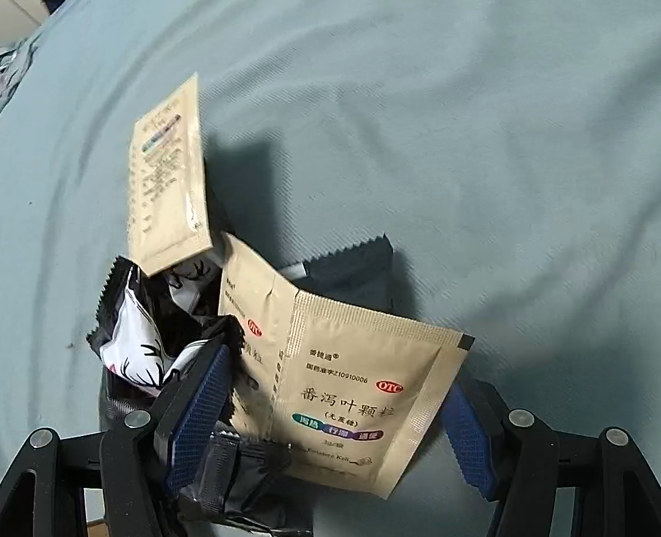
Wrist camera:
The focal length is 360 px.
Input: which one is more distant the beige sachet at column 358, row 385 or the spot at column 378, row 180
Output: The spot at column 378, row 180
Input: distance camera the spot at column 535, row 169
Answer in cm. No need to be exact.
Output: Roughly 12 centimeters
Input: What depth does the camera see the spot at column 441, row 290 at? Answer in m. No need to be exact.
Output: Roughly 0.12 meters
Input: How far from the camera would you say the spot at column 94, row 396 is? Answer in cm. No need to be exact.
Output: Roughly 16 centimeters
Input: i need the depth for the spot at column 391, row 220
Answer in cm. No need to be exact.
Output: Roughly 13 centimeters
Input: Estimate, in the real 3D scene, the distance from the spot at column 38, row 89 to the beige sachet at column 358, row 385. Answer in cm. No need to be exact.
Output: Roughly 54 centimeters
